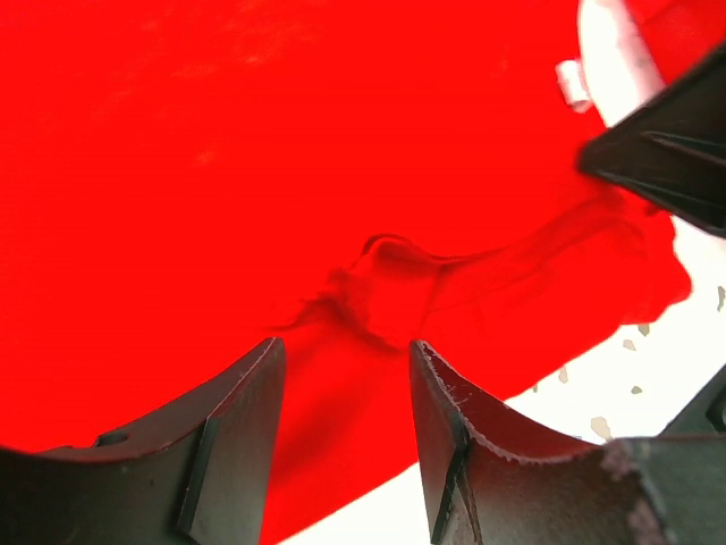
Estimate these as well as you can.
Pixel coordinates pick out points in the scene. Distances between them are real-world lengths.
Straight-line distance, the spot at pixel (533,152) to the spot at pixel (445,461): 21.8 cm.
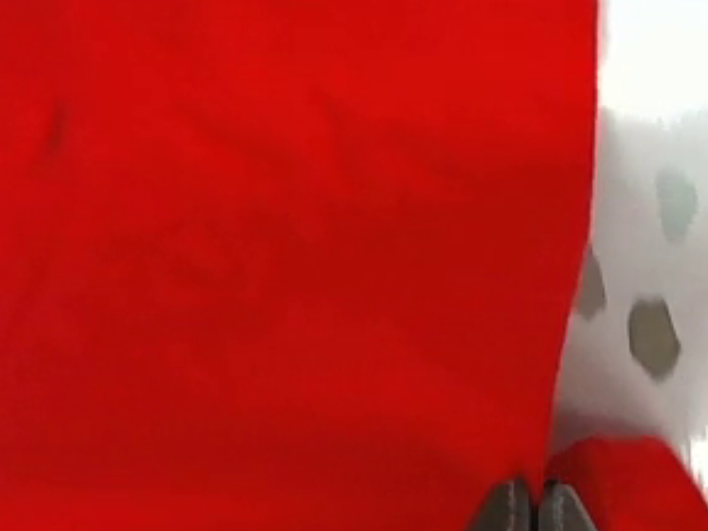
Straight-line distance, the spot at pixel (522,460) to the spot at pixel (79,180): 12.5 cm.
